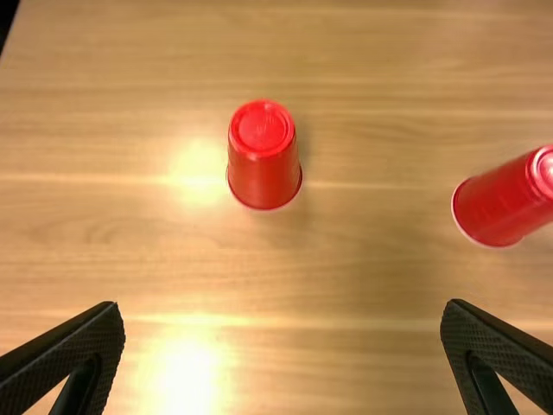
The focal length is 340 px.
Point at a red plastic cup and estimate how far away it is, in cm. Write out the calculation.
Pixel: (263, 172)
Endpoints: (228, 154), (297, 154)
Span in pixels = 297 - 228 = 69 px
Real span ≈ 6.9 cm
Distance = focal length × real span / span in pixels = 340 × 6.9 / 69 = 34.0 cm
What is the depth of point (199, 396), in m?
0.346
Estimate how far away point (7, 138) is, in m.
0.431
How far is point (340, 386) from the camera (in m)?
0.352
